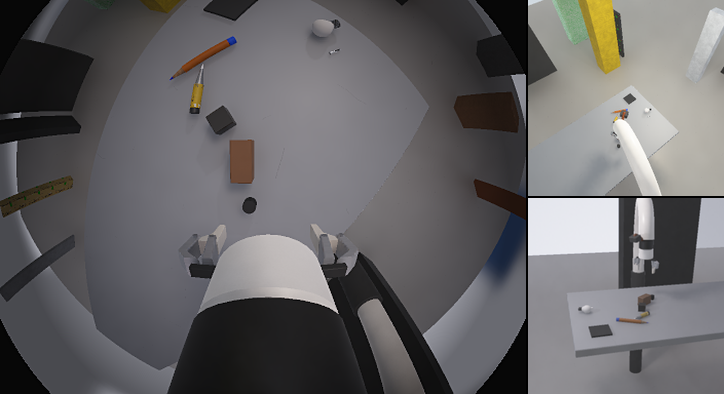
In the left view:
Question: Along the line the hand is pointing, how far ahead of the fingertips does the tile seen at (229, 8) lie? Reply in plain English.
Answer: Only counting the approach direction, the tile seen at (229, 8) is forward of the fingertip plane by 13.2 centimeters.

Question: Is 5.2 centimeters more than the distance from the fingertips to the cap seen at (250, 205)?
Answer: no

Question: tool tip to the marker seen at (197, 93), distance please
Reply in plain English.
Answer: The distance from the fingertips to the marker seen at (197, 93) is 23.9 centimeters.

